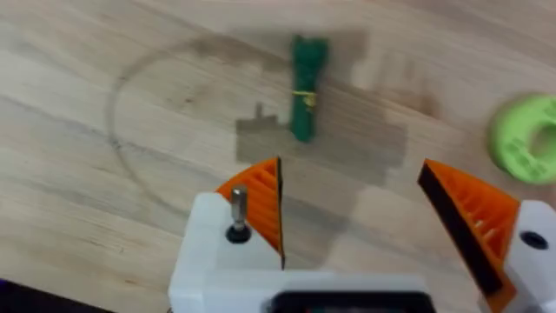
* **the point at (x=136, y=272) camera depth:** 26.1cm
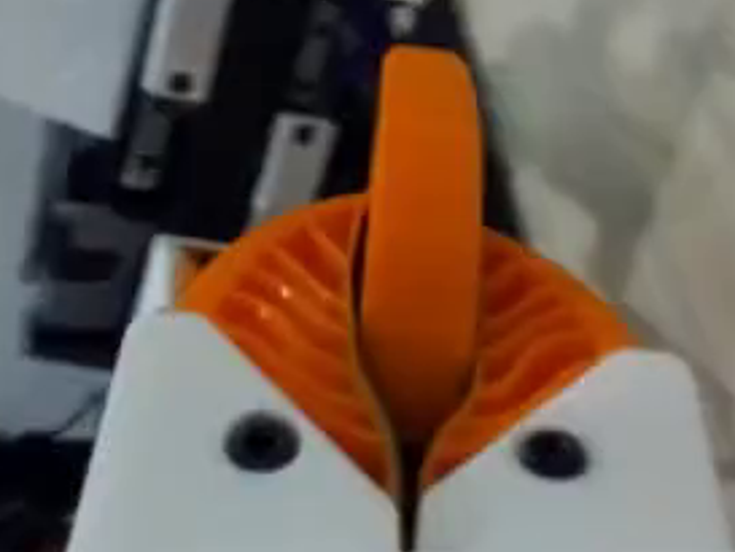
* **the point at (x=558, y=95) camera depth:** 45.6cm
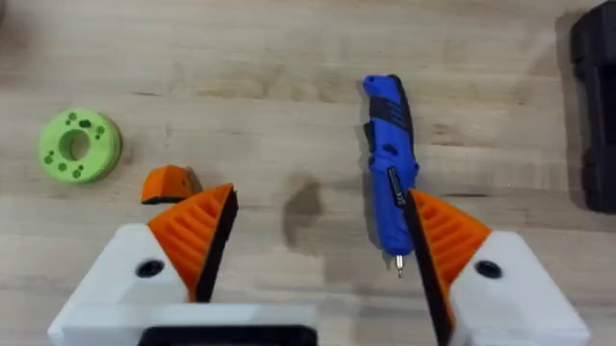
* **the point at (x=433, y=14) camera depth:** 43.9cm
